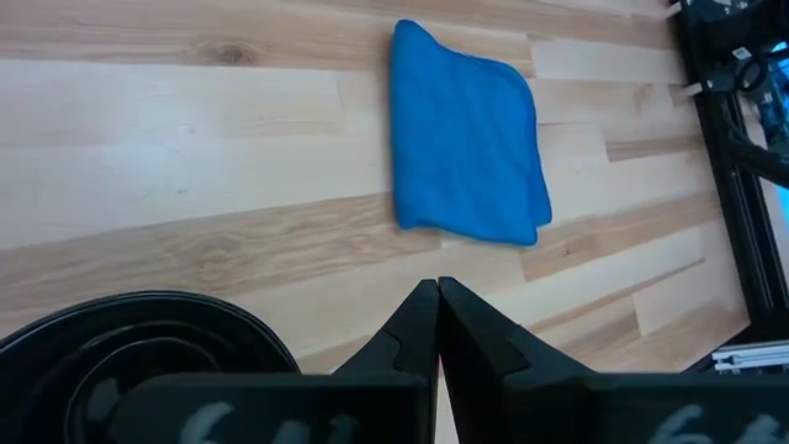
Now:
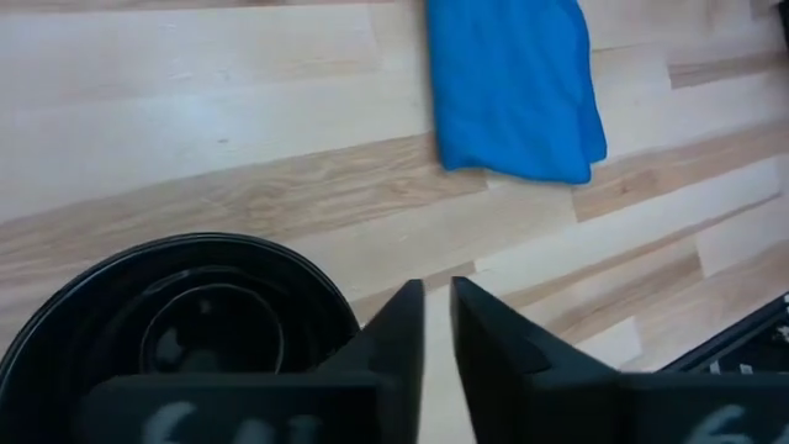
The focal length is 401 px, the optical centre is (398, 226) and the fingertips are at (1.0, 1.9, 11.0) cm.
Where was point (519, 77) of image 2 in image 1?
[473, 145]
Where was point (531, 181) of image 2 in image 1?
[483, 242]
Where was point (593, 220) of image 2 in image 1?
[540, 279]
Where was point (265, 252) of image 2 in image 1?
[216, 310]
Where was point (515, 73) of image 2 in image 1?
[469, 142]
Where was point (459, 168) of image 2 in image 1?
[414, 227]
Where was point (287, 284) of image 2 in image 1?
[237, 341]
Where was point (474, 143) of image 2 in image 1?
[429, 204]
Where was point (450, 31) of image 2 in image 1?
[411, 101]
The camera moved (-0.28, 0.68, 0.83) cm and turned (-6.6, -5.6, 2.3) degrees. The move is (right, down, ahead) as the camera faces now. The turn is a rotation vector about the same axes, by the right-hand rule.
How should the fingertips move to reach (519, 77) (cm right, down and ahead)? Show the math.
Match in image 1: (473, 145)
Lens distortion: small, but there's too little parallax to triangulate reliably
Depth by eye ≈ 28.3 cm
Right of the camera = (x - centre x) * depth / focal length = (519 - 398) * 28.3 / 401 = 8.5 cm
Down from the camera = (y - centre y) * depth / focal length = (77 - 226) * 28.3 / 401 = -10.5 cm
Offset = (right, down, depth) - fingertips = (8.5, -10.5, 28.3) - (1.0, 1.9, 11.0) = (7.5, -12.4, 17.3) cm
Between the fingers? no
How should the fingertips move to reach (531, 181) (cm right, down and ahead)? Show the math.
Match in image 1: (483, 242)
Lens distortion: small
With the camera's turn undone = (483, 242) rotated by (6.6, 5.6, -2.3) degrees = (525, 191)
Shift in y = 191 - 181 = 10 px
Pixels from centre = 191 - 226 = -35 px
Depth = (focal length * move down - pixels from centre * move ahead) / shift = (401 * 0.68 - (-35) * 0.83) / 10 = (272.68 - (-29.05)) / 10 = 301.73 / 10 = 30.2 cm
Right of the camera = (x - centre x) * depth / focal length = (531 - 398) * 30.2 / 401 = 10.0 cm
Down from the camera = (y - centre y) * depth / focal length = (181 - 226) * 30.2 / 401 = -3.4 cm
Offset = (right, down, depth) - fingertips = (10.0, -3.4, 30.2) - (1.0, 1.9, 11.0) = (9.0, -5.3, 19.2) cm
Between the fingers? no
